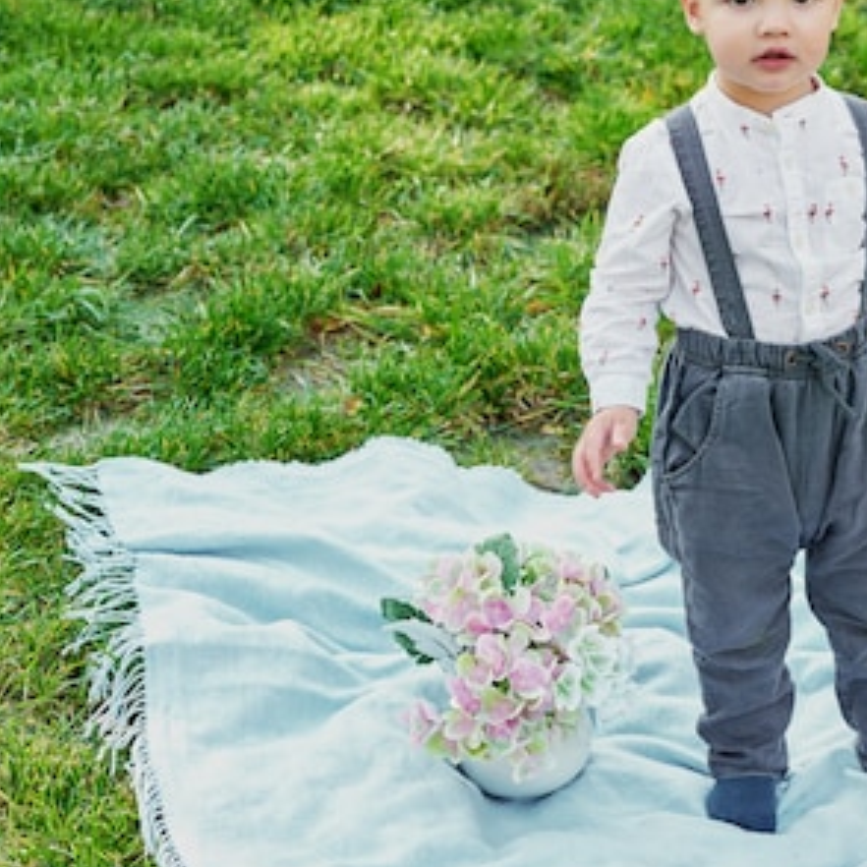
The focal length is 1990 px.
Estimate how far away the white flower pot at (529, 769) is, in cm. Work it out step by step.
Endpoints: (462, 774), (595, 721)
Actual size: about 22.0 cm
Apparent size = sqrt((595 - 462)^2 + (774 - 721)^2) = 143 px
Depth = focal length * actual size / apparent size = 1990 * 22.0 / 143 = 306.2 cm
